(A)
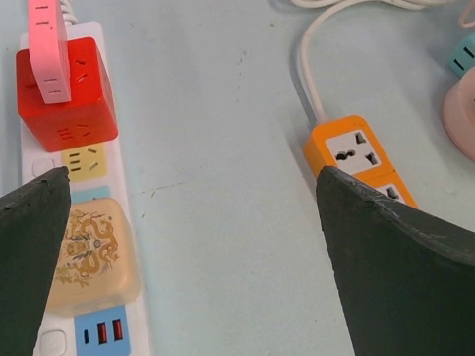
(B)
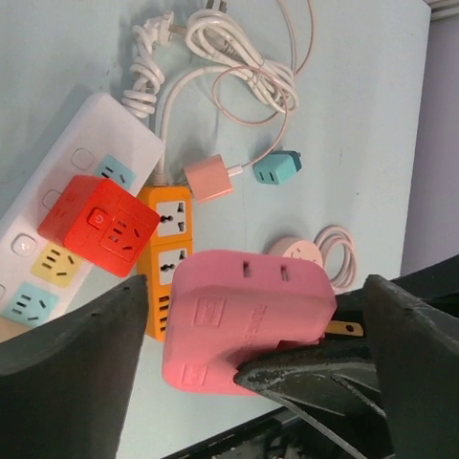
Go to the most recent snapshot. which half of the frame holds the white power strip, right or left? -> Left
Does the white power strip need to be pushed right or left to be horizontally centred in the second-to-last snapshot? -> Right
